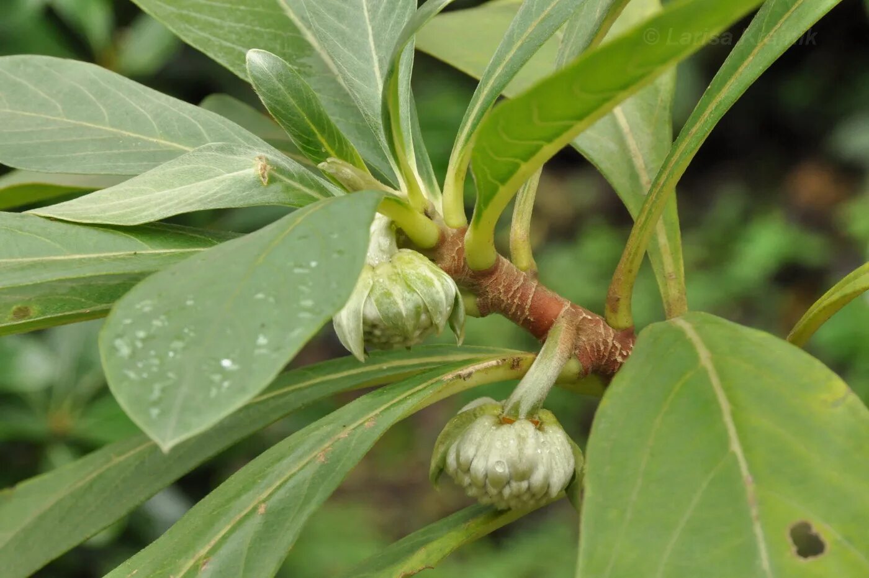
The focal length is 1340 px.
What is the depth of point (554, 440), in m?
0.254
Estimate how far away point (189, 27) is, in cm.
30.7
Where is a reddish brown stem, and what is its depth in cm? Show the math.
Position in the image: (532, 306)
Opposite edges: (436, 248), (625, 360)
Size in pixels = √((625 - 436)² + (360 - 248)²) = 220 px
Physical size ≈ 4.4 cm
Depth = focal length × physical size / size in pixels = 1340 × 4.4 / 220 = 26.8 cm
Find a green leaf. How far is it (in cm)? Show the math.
Position in the image: (199, 187)
Opposite edges: (32, 211), (340, 190)
Size in pixels = √((340 - 32)² + (211 - 190)²) = 309 px
Physical size ≈ 5.7 cm
Depth = focal length × physical size / size in pixels = 1340 × 5.7 / 309 = 24.7 cm
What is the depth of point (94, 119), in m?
0.298
